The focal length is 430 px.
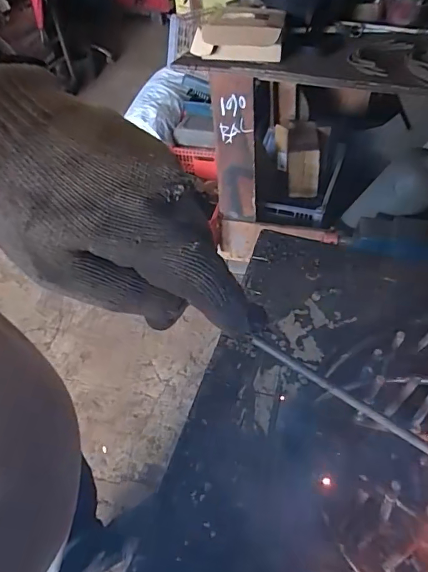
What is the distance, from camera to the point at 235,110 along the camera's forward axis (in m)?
1.159

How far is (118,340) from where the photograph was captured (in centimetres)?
149.8

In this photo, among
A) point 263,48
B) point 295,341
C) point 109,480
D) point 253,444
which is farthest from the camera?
point 109,480

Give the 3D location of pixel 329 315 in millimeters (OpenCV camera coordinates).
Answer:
(108, 27, 405)

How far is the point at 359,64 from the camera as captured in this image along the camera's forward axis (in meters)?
1.023

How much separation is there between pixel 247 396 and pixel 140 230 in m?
0.225

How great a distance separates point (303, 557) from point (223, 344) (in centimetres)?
16.8

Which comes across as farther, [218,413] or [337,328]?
[337,328]

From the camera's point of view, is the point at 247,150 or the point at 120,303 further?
the point at 247,150

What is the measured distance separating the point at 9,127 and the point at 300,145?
139.9 cm

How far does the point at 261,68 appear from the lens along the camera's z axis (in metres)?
1.032

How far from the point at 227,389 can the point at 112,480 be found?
0.974 m

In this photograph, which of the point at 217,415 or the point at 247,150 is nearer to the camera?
the point at 217,415

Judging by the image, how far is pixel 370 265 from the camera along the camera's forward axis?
0.442m

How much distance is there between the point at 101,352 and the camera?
1.447 metres

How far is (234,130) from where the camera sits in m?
1.207

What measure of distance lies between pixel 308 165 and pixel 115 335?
0.891 meters

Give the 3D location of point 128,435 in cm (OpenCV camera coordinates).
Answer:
(-24.2, 42.2, 127.3)

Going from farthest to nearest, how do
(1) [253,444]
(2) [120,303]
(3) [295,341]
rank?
(3) [295,341]
(1) [253,444]
(2) [120,303]

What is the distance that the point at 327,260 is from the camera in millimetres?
447

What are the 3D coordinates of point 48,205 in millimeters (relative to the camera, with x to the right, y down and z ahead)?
(-66, -32, 175)

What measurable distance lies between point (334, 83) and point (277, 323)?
2.616 feet

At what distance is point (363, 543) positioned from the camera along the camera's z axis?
0.294 metres
